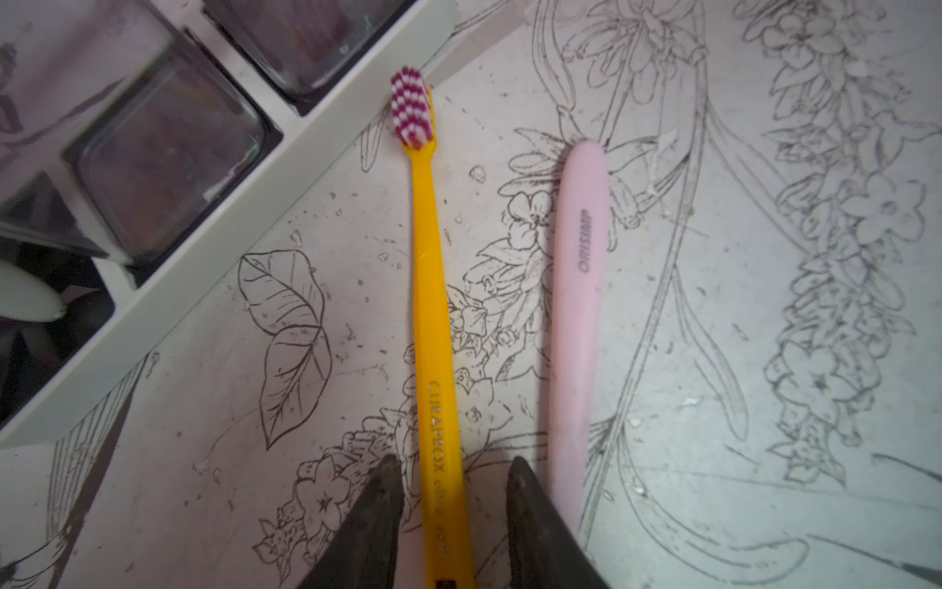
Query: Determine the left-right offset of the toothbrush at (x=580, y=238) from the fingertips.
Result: right by 3.7 cm
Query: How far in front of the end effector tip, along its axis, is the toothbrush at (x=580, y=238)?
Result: roughly 3.2 cm
